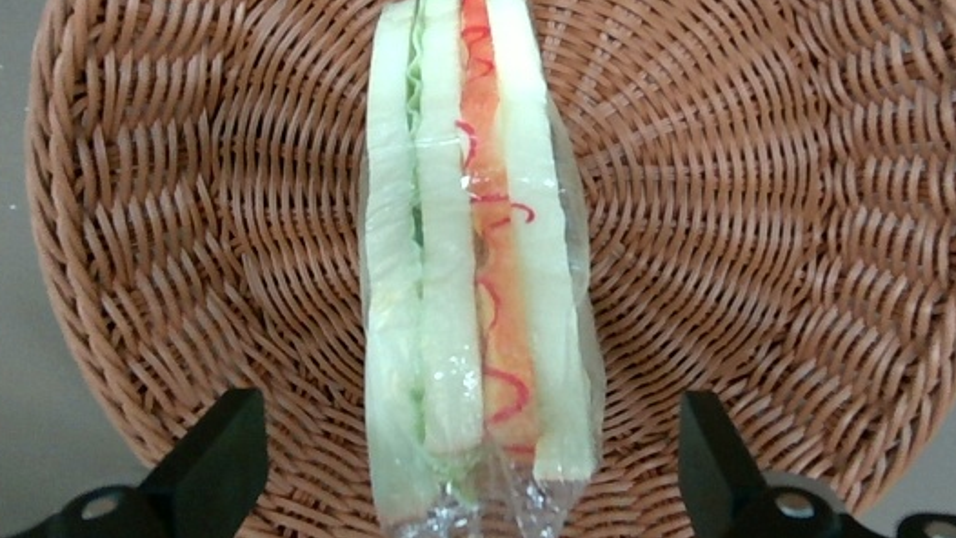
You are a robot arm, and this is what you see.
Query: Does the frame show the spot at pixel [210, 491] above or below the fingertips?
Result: Below.
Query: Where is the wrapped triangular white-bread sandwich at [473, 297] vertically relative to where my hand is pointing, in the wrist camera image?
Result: 2.8 cm up.
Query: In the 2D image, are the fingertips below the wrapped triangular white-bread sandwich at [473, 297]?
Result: Yes.
